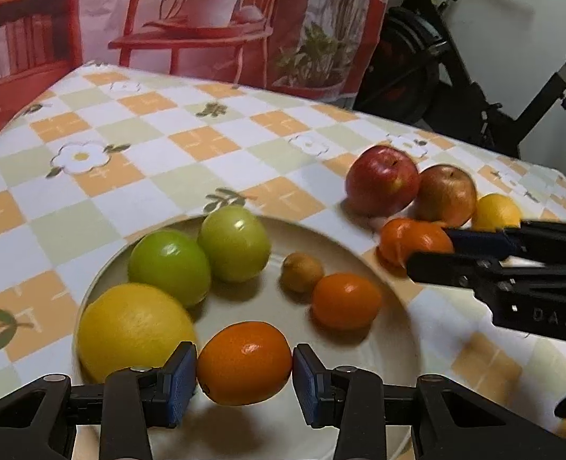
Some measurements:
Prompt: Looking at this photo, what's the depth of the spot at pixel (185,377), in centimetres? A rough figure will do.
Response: About 12 centimetres.

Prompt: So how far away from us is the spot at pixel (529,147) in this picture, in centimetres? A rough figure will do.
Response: 134 centimetres or so.

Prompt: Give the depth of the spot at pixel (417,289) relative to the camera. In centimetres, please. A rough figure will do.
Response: Somewhere near 30 centimetres.

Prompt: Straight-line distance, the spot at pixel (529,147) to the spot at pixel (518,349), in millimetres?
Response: I'd say 1396 millimetres.

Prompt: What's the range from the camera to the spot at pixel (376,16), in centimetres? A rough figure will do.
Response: The depth is 120 centimetres.

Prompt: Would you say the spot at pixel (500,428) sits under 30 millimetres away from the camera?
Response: Nope

